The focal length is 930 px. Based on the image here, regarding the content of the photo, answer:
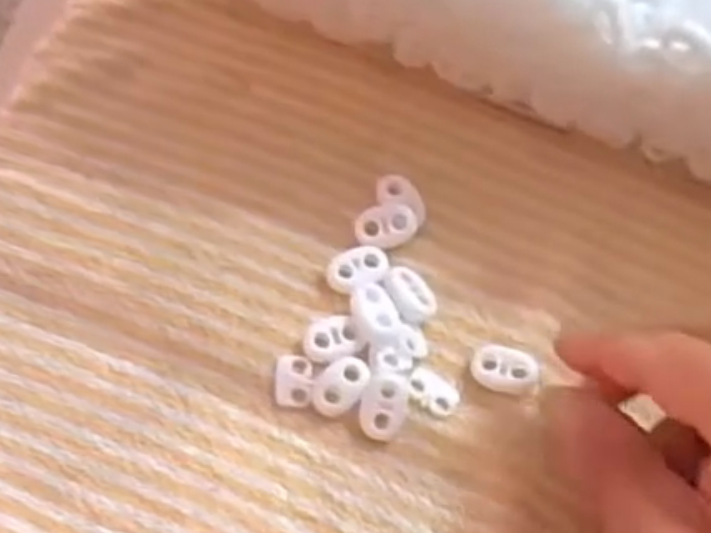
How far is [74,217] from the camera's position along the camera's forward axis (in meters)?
0.330

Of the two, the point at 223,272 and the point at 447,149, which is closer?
the point at 223,272

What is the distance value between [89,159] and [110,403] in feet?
0.308

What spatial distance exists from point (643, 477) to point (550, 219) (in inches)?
4.93

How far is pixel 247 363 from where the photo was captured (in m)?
0.317

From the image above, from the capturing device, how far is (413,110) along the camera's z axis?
1.218 feet

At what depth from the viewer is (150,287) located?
1.062 ft

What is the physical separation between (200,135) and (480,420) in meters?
0.148

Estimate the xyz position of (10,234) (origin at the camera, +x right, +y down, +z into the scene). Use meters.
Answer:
(-0.123, -0.012, 0.326)

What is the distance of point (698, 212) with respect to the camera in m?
0.368

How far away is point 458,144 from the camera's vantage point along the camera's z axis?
1.210 ft

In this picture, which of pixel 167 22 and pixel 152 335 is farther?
pixel 167 22

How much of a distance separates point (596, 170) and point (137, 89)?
0.593ft

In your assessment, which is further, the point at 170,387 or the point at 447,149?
the point at 447,149

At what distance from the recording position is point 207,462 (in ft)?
0.987

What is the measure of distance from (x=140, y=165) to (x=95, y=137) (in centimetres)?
2.1

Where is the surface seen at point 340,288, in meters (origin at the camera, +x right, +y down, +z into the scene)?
(-0.005, 0.008, 0.328)

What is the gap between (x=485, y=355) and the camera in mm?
323

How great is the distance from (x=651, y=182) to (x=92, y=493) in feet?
0.780

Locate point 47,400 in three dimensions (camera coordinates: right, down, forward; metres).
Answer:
(-0.103, 0.045, 0.303)

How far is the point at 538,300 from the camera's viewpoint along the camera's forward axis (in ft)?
1.123
